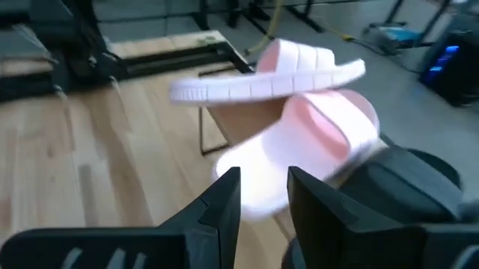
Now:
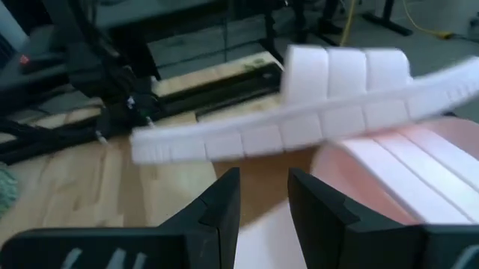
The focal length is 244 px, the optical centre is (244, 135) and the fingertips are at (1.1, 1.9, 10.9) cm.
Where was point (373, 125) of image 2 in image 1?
[317, 87]
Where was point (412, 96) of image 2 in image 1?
[335, 74]
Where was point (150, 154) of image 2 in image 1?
[189, 95]
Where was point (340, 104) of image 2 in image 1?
[303, 74]
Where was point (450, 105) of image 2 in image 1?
[349, 81]
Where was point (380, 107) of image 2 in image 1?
[320, 78]
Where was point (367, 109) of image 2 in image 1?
[315, 78]
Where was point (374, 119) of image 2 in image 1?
[318, 84]
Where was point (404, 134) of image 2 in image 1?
[329, 94]
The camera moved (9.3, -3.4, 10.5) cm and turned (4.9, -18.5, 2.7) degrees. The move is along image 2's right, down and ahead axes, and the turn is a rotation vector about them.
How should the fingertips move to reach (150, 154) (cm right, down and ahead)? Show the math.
Match in image 1: (189, 95)
Lens distortion: small
With the camera's turn undone = (189, 95) rotated by (-4.9, 18.5, -2.7) degrees = (268, 118)
Parallax in x = 268 - 150 = 118 px
Pixels from centre = 268 - 244 = 24 px
Depth = (focal length * move right - pixels from centre * move ahead) / parallax = (244 * 9.3 - 24 * 10.5) / 118 = (2269.2 - 252) / 118 = 2017.2 / 118 = 17.1 cm
Right of the camera = (x - centre x) * depth / focal length = (150 - 244) * 17.1 / 244 = -6.6 cm
Down from the camera = (y - centre y) * depth / focal length = (154 - 135) * 17.1 / 244 = 1.3 cm
From the fingertips = (right, down, depth) - fingertips = (-6.6, 1.3, 17.1) - (1.1, 1.9, 10.9) = (-7.7, -0.6, 6.2) cm
Between the fingers? no
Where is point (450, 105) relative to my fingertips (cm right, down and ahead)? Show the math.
Match in image 1: (349, 81)
Lens distortion: small
With the camera's turn undone = (349, 81) rotated by (-4.9, 18.5, -2.7) degrees = (456, 85)
Parallax in y = 85 - 105 = -20 px
Pixels from centre = 85 - 135 = -50 px
Depth = (focal length * move down - pixels from centre * move ahead) / parallax = (244 * (-3.4) - (-50) * 10.5) / (-20) = (-829.6 - (-525)) / (-20) = -304.6 / (-20) = 15.2 cm
Right of the camera: about 13.0 cm
Down from the camera: about -1.9 cm
From the fingertips = (right, down, depth) - fingertips = (13.0, -1.9, 15.2) - (1.1, 1.9, 10.9) = (11.9, -3.8, 4.3) cm
Between the fingers? no
